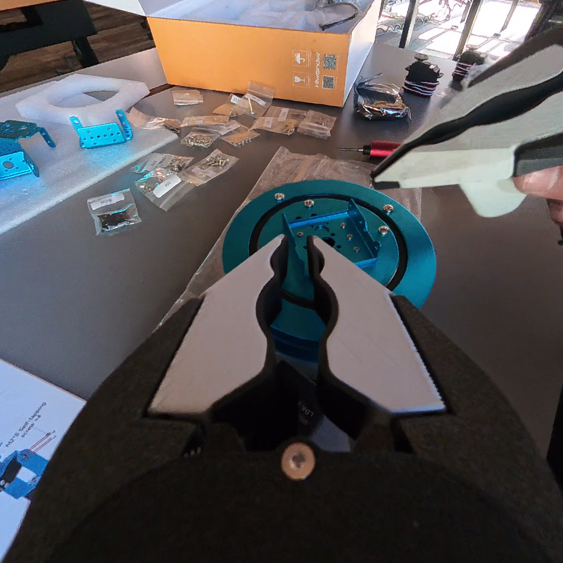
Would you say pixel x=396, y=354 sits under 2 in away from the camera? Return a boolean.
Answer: false
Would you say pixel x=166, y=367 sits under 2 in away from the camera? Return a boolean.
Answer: false
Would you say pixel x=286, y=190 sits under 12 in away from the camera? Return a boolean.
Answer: true
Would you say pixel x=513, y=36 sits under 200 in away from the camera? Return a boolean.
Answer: true
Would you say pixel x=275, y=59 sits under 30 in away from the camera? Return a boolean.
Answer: true
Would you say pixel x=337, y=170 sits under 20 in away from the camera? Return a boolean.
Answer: true
